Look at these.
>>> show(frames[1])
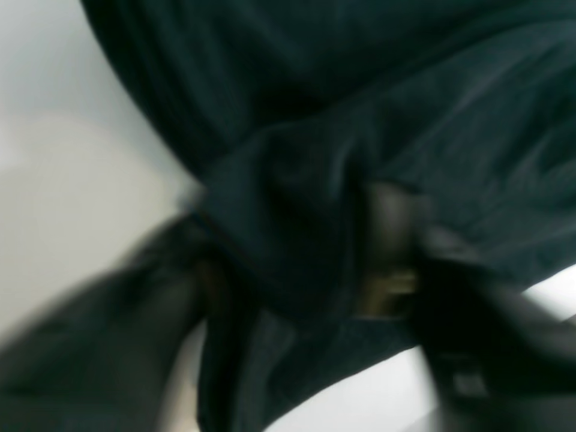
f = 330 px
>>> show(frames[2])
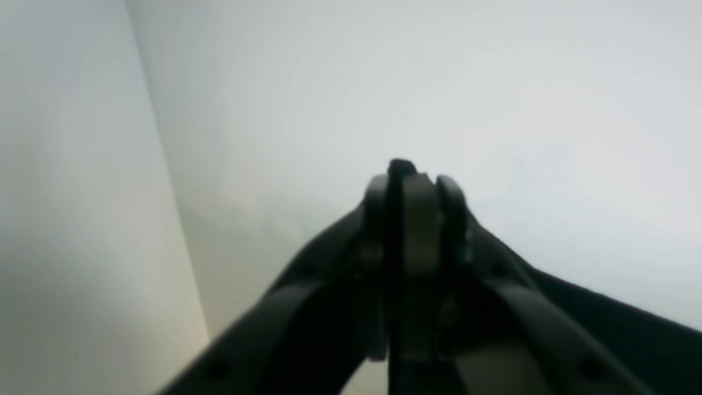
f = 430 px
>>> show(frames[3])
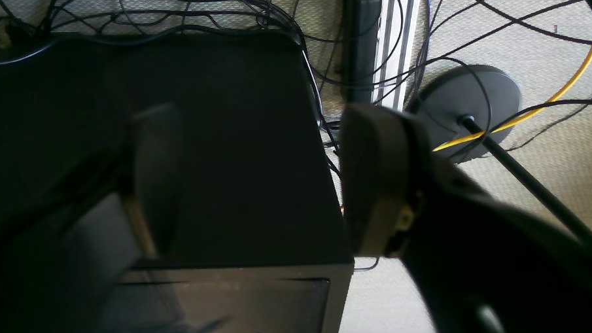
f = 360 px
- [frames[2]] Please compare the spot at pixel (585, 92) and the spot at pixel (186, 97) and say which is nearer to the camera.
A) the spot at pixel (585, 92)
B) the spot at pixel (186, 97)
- A
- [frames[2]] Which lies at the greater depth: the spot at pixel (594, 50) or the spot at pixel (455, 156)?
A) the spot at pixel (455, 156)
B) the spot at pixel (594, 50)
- A
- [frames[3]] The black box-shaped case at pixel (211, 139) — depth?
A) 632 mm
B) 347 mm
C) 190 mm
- B
